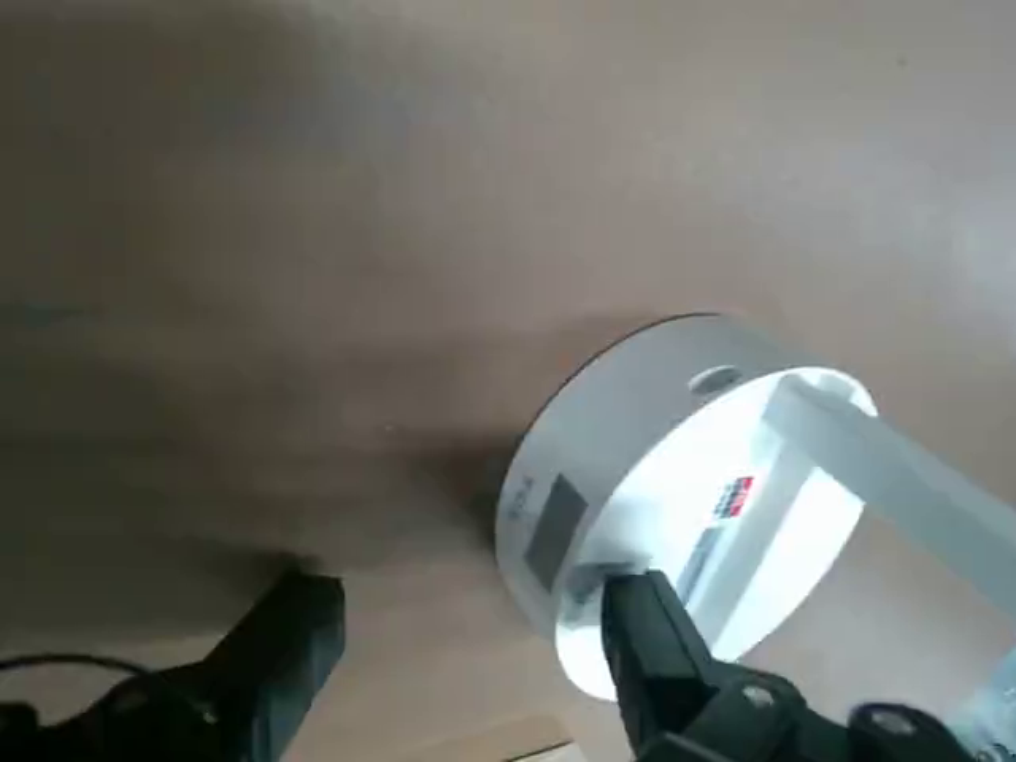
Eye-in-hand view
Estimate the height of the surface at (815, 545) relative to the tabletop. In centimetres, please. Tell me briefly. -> It's 3.7 cm up.
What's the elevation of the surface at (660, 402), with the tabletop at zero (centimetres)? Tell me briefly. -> It's 2.7 cm up.
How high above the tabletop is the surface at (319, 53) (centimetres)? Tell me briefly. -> Its height is 0.0 cm.
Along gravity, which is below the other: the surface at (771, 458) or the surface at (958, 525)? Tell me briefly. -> It's the surface at (771, 458).
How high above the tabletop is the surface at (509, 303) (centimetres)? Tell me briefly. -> Its height is 0.0 cm.
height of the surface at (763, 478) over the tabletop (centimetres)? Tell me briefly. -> It's 2.7 cm up.
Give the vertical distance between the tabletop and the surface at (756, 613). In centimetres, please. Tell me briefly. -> Its height is 3.7 cm.
